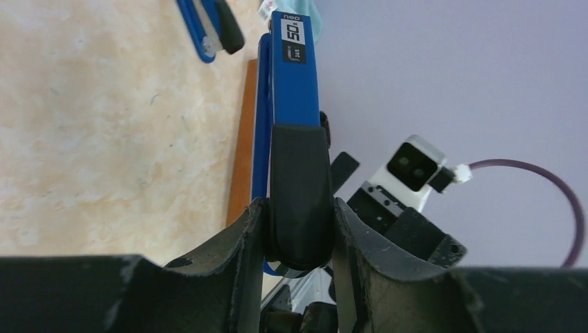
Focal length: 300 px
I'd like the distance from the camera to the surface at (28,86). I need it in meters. roughly 0.235 m
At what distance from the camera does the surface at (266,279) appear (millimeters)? roughly 579 mm
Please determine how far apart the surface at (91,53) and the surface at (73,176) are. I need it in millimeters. roughly 118 mm
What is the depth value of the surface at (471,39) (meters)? roughly 0.644 m
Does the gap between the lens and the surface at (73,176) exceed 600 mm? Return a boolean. false
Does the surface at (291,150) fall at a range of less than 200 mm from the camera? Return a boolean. true
